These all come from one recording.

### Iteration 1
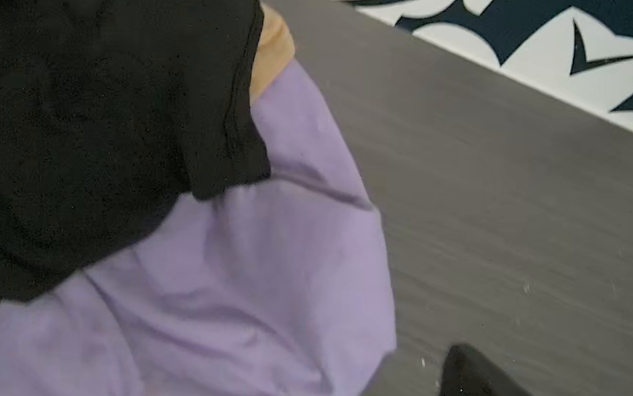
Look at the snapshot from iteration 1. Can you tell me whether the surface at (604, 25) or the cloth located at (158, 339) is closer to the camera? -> cloth located at (158, 339)

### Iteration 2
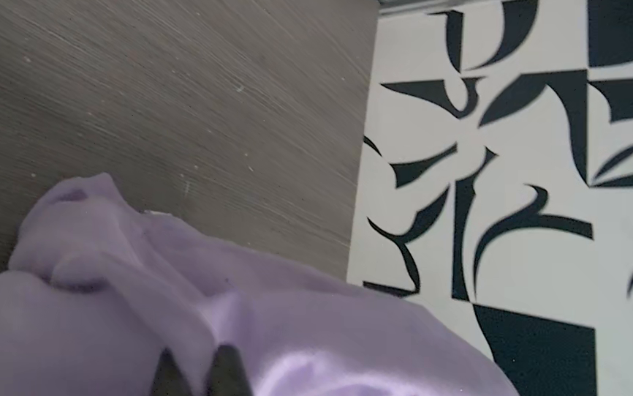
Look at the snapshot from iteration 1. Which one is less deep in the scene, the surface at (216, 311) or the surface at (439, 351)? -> surface at (216, 311)
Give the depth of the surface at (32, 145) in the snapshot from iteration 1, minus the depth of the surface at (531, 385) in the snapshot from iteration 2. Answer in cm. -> -51.0
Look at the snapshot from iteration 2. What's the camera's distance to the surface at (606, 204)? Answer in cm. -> 75.7
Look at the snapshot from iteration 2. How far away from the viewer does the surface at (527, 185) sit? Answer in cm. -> 79.9
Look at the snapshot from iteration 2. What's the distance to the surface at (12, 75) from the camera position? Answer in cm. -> 31.3
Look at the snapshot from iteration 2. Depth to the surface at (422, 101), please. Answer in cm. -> 89.5
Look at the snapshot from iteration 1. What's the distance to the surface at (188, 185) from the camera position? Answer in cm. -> 29.2
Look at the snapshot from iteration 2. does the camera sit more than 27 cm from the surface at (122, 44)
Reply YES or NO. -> YES.
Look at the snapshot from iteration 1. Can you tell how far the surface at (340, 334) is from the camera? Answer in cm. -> 27.2
